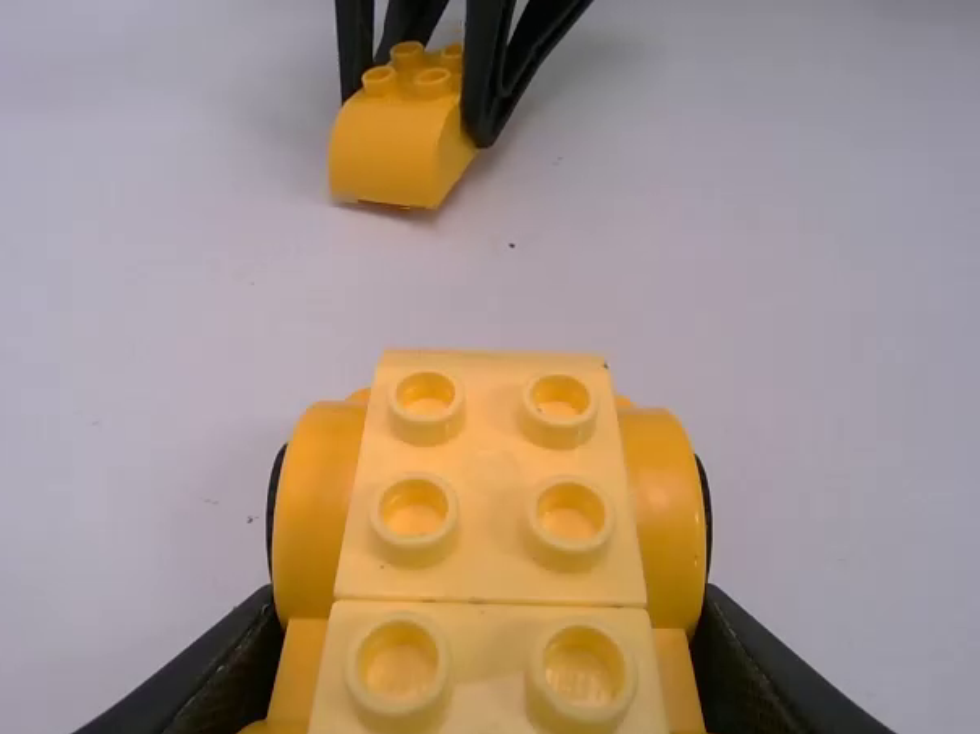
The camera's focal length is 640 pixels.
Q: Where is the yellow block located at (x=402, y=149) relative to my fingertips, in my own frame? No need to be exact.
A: To get to the yellow block located at (x=402, y=149): 1 in to the left, 2 in up and 4 in forward.
